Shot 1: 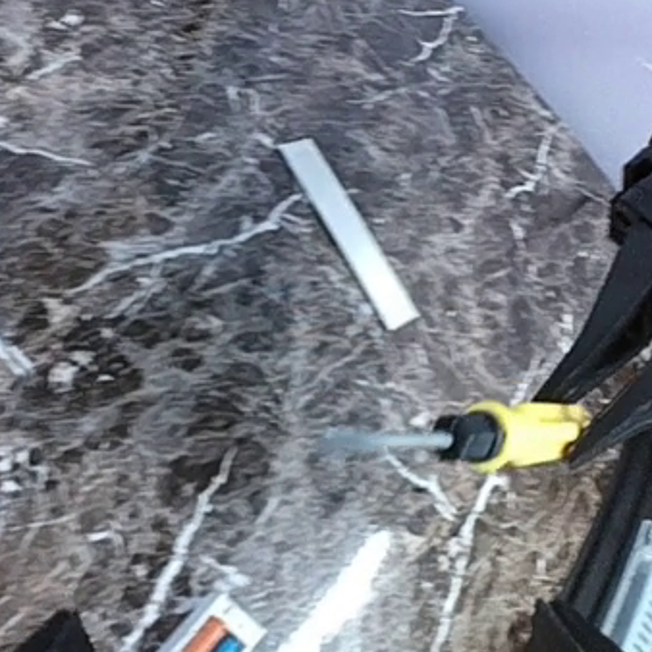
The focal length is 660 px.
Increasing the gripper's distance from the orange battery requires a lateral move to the right.
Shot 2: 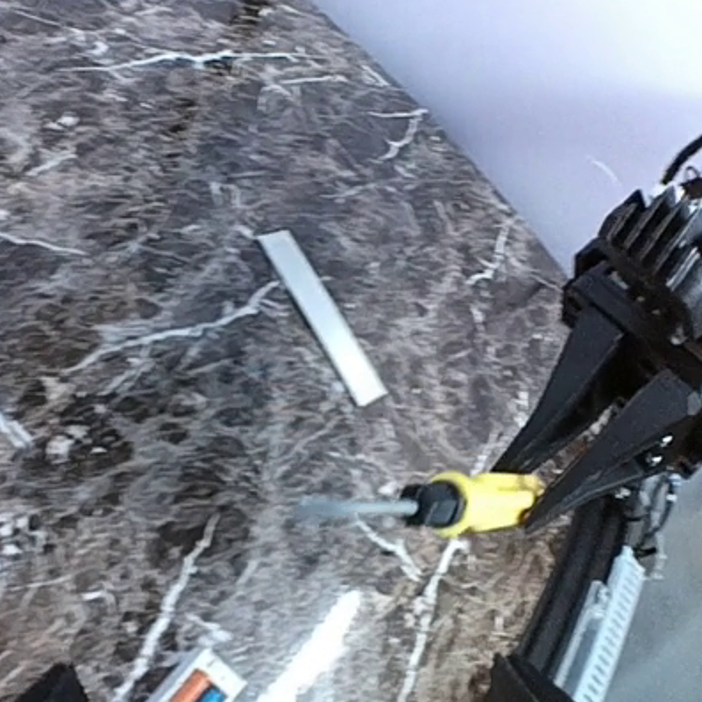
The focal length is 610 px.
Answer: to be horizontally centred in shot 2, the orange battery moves right.
